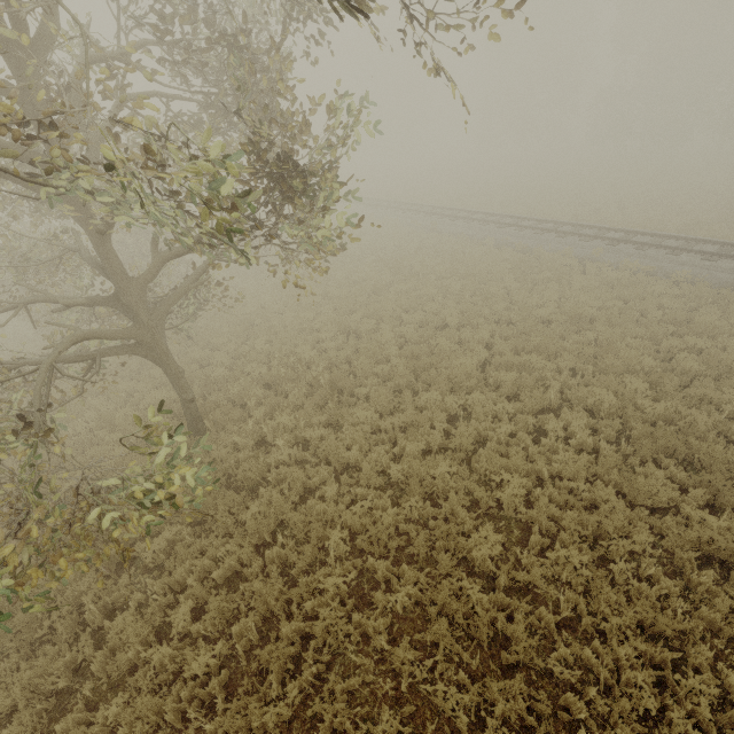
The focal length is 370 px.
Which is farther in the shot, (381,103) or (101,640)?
(381,103)

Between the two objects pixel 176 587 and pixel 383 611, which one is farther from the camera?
pixel 176 587

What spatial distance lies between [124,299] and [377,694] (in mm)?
8340

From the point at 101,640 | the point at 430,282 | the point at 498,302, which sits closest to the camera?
the point at 101,640

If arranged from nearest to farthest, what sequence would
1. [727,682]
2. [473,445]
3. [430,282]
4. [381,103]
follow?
[727,682] < [473,445] < [430,282] < [381,103]

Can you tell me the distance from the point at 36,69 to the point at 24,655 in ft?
30.1

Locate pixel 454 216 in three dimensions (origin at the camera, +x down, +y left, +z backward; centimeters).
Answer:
(-991, -577, -2412)

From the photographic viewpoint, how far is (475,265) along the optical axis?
17750 millimetres

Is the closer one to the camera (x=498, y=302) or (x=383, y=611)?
(x=383, y=611)

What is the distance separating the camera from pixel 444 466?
7570 mm

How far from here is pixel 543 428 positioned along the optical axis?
8.89 metres

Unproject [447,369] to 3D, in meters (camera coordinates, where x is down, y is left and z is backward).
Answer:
(0.09, -2.45, -11.11)

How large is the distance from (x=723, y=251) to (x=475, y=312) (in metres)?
11.1

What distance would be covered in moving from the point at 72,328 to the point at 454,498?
7.55m

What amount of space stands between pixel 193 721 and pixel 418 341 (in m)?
10.3

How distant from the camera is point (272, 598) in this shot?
19.6ft

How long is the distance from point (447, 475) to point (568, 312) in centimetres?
825

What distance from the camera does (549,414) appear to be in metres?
8.80

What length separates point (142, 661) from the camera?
5602 millimetres

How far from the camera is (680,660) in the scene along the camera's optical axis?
16.6 ft

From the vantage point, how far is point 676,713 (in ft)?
14.5

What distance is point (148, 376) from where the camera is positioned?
12352 millimetres
